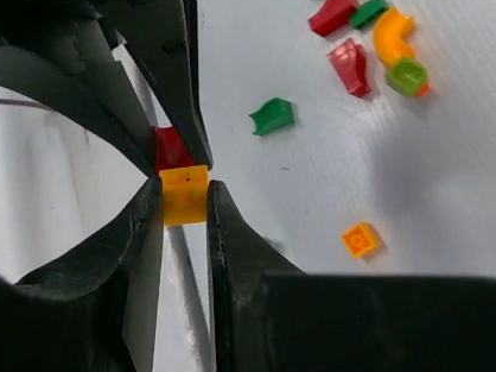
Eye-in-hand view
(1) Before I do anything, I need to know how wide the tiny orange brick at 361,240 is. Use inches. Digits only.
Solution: 0.7
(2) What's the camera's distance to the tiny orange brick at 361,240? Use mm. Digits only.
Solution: 276
